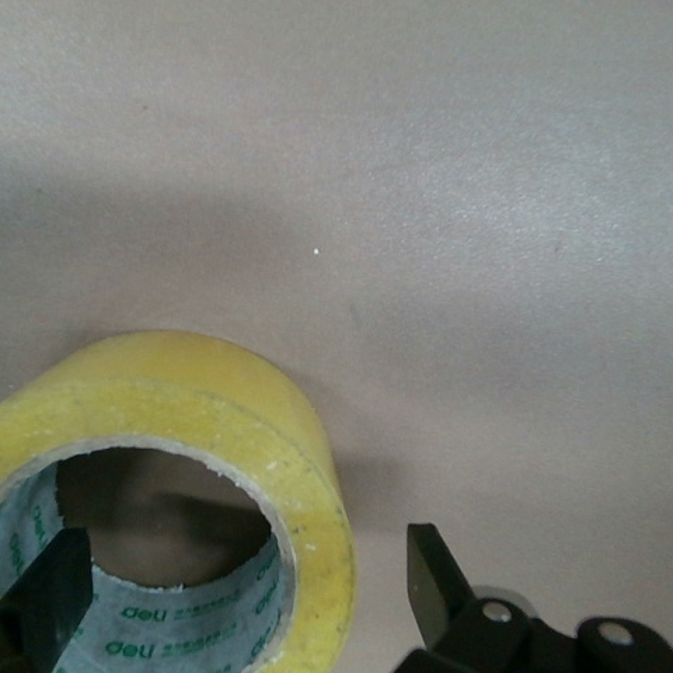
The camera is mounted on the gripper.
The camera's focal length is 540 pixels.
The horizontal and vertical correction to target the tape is 1.0 centimeters left and 5.2 centimeters up.
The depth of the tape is 11.8 centimeters.
